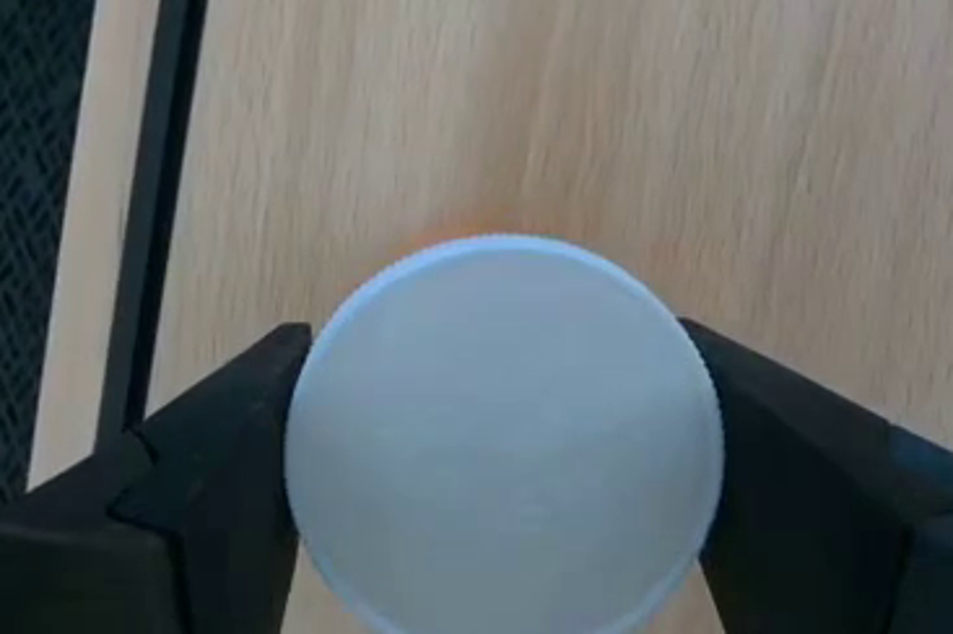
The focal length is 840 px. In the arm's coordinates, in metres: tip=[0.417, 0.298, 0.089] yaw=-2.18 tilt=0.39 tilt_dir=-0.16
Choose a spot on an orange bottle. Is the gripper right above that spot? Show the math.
Orange bottle: at (499, 414)
Where the gripper would land: (481, 362)
Gap right in the image ≈ 0.004 m
Gap up in the image ≈ -0.001 m
Image right, in the arm's axes = (cos(yaw), sin(yaw)) = (cos(-2.18), sin(-2.18)) = (-0.572, -0.820)
Image up, in the arm's axes = (-sin(yaw), cos(yaw)) = (0.820, -0.572)
Move = gap right × image right + gap up × image up = 0.004 × (-0.572, -0.820) + (-0.001) × (0.820, -0.572) = (-0.003, -0.003) m
New position = tip + move = (0.417, 0.298) + (-0.003, -0.003) = (0.414, 0.295) m
Distance to move = √((-0.003)² + (-0.003)²) = 0.004 m
Lined up (within 0.02 m)? 0.004 < 0.02, so yes
